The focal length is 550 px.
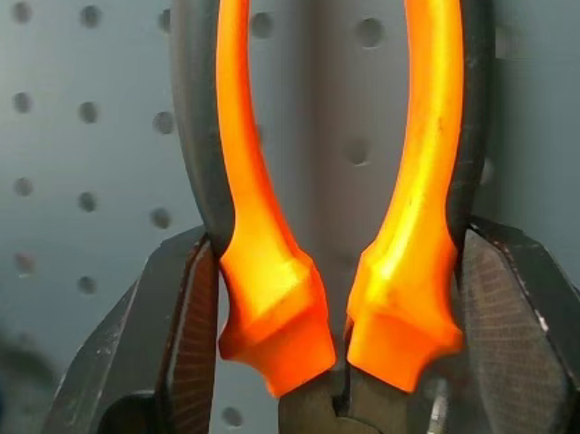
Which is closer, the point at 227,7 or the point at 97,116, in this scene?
the point at 227,7

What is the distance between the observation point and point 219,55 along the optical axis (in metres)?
0.080

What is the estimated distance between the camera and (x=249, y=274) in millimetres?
87

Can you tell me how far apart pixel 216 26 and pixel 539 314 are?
0.060 meters

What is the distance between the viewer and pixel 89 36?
13.8cm

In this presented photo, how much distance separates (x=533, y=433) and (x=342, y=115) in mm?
71

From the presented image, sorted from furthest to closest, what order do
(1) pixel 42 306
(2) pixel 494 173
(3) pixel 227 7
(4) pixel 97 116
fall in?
1. (1) pixel 42 306
2. (4) pixel 97 116
3. (2) pixel 494 173
4. (3) pixel 227 7

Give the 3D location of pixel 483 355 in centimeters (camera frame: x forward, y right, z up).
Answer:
(8.8, 3.1, -2.2)

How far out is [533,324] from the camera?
7.0cm

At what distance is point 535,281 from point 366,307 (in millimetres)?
25

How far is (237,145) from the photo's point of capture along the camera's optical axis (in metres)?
0.083

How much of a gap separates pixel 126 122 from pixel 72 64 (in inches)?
0.91

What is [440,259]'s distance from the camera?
0.087 m

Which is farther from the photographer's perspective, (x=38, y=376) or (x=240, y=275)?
(x=38, y=376)

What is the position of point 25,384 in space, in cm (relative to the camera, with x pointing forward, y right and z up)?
(17.6, -8.5, -5.4)

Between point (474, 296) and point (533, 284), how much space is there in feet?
0.057

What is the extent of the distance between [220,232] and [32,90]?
0.095m

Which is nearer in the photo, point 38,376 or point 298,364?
point 298,364

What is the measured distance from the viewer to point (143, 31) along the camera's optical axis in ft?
0.430

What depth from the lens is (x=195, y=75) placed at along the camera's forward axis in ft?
0.267

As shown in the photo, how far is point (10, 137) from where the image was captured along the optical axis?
0.158 meters

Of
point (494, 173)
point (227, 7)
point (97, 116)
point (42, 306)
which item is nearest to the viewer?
point (227, 7)

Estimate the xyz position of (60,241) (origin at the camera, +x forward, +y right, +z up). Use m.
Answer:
(0.157, -0.066, -0.007)
